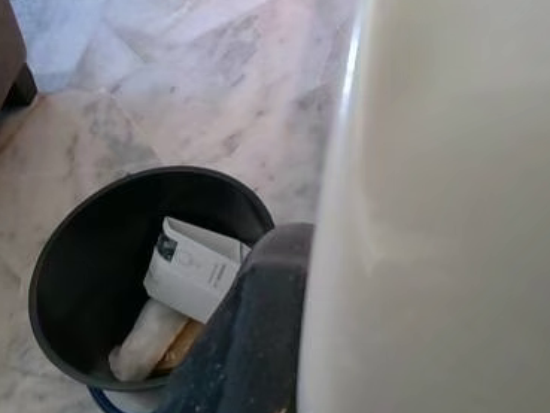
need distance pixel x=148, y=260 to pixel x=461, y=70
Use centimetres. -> around 78.2 centimetres
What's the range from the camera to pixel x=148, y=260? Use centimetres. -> around 81.2 centimetres
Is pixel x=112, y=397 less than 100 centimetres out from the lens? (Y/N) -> Y
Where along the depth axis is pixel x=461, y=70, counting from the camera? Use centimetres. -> around 5.7 centimetres
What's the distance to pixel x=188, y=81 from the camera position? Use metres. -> around 1.238 metres
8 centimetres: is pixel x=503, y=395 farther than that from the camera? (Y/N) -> N
